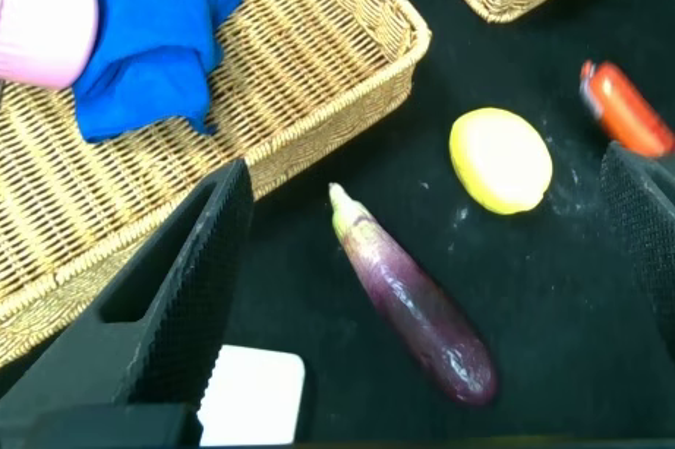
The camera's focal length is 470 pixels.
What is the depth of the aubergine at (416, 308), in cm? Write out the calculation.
Physical size ≈ 16.3 cm
Edges: (331, 204), (491, 400)
Apparent size = √((491 − 331)² + (400 − 204)²) = 253 px
Depth = focal length × physical size ÷ apparent size = 470 × 16.3 ÷ 253 = 30.3 cm
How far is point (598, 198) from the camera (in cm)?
37.8
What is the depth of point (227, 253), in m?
0.106
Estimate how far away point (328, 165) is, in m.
0.357
